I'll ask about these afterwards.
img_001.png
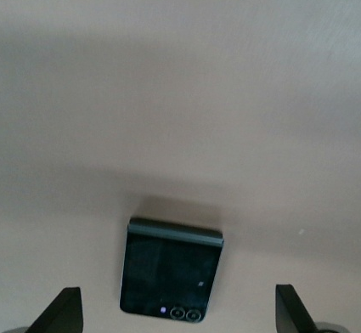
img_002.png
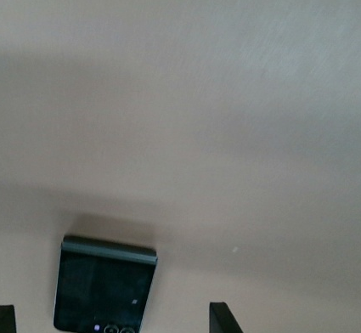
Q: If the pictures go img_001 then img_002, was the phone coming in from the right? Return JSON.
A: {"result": "yes"}
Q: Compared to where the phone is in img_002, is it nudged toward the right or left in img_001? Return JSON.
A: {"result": "right"}
